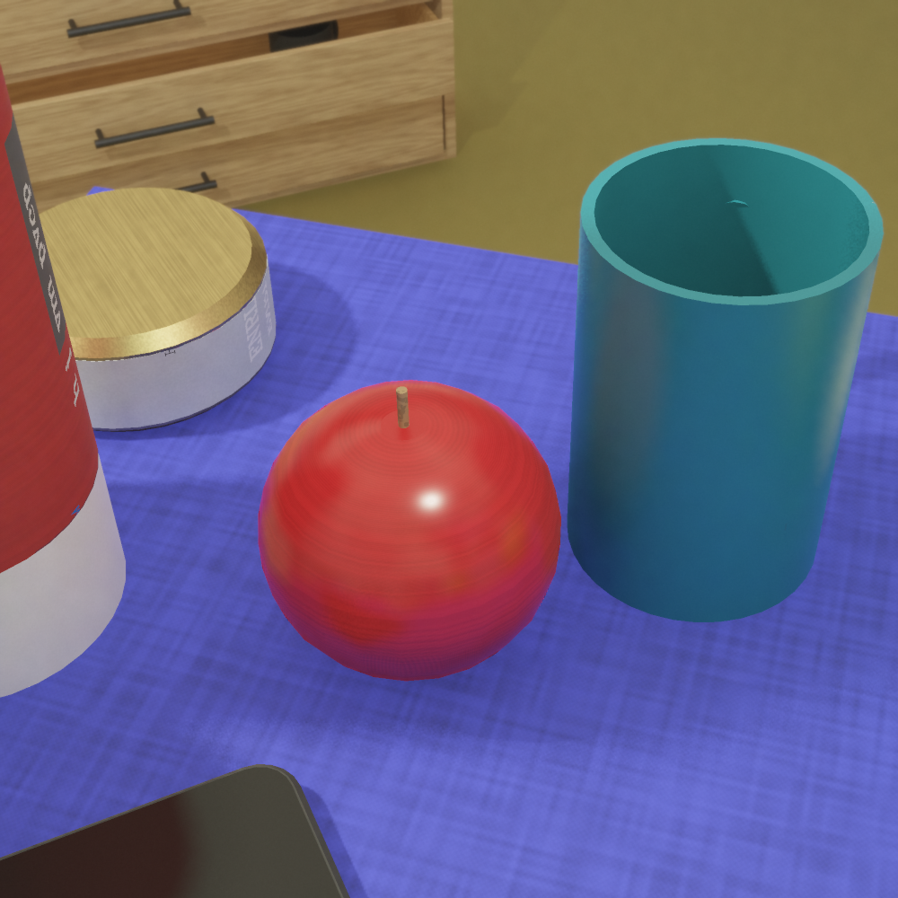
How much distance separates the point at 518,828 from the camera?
327 millimetres

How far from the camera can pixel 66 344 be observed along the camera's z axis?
1.092 feet

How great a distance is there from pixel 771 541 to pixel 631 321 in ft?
0.240

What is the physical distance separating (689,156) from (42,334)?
0.157 m

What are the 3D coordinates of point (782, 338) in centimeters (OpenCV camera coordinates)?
(7.1, -2.3, 30.9)

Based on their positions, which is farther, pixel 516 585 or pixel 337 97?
pixel 337 97

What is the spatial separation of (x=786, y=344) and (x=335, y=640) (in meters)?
0.119

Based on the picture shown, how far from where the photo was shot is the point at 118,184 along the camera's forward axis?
6.307 feet

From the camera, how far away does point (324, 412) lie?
340mm

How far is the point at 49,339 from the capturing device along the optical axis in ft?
1.051

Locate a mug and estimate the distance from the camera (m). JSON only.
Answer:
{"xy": [713, 375], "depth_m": 0.316}

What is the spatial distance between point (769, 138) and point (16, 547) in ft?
6.357

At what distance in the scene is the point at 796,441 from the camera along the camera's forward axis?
0.333 metres

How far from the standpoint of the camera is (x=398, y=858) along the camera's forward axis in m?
0.322

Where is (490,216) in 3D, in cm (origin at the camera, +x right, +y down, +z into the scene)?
(5.7, -31.7, 199.1)

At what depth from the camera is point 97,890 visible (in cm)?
30.8

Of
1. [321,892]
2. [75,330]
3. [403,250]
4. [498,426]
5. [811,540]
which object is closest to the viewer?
[321,892]

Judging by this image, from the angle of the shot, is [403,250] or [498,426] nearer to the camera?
[498,426]
